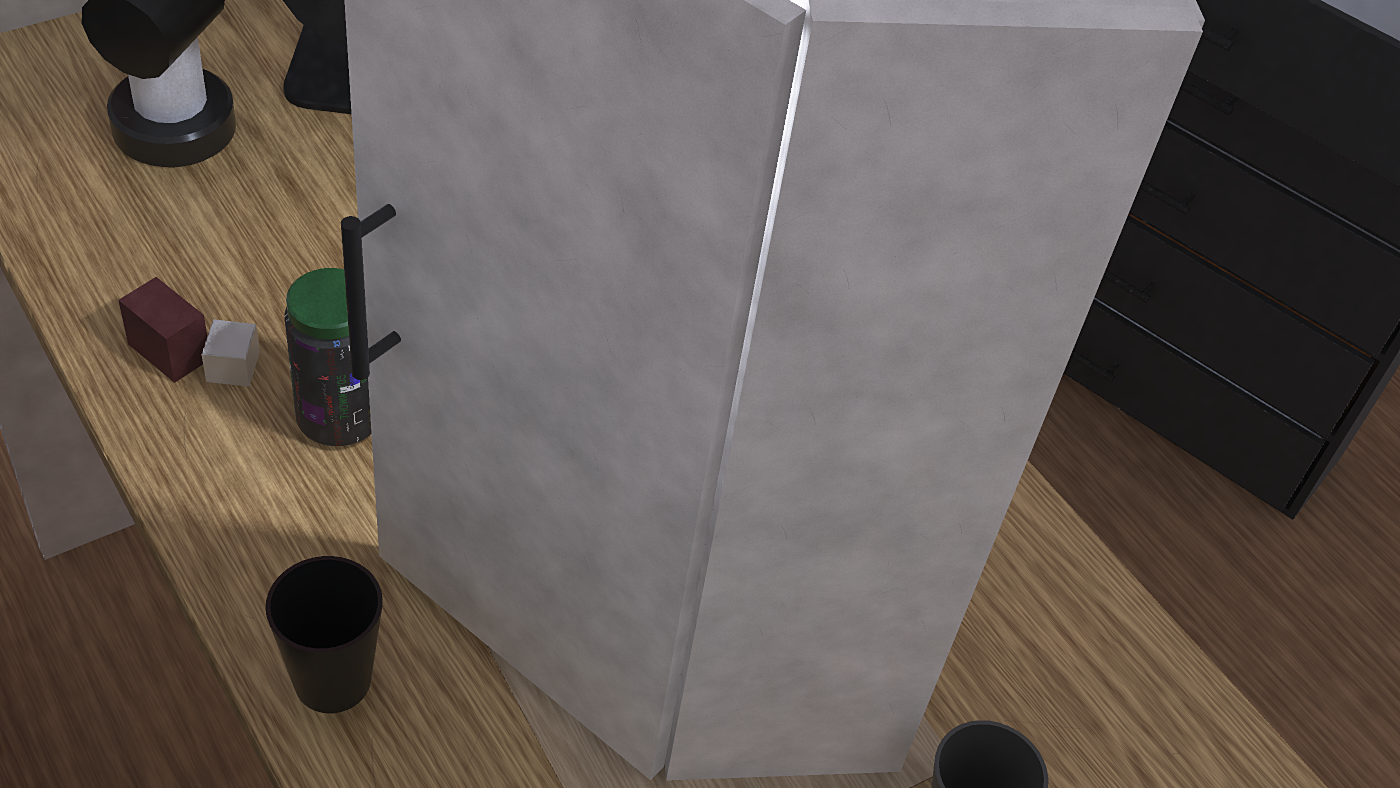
The jar at column 324, row 361 — depth? Answer in m. A rough figure will do.
approximately 1.2 m
How far does the block at column 164, row 328 sit from the surface at column 473, row 285? Answer in m. A rough figure will do.
approximately 0.5 m
How much is the distance from the cup at column 326, row 619 to the jar at column 324, row 361? Answer in m. A rough figure will do.
approximately 0.2 m
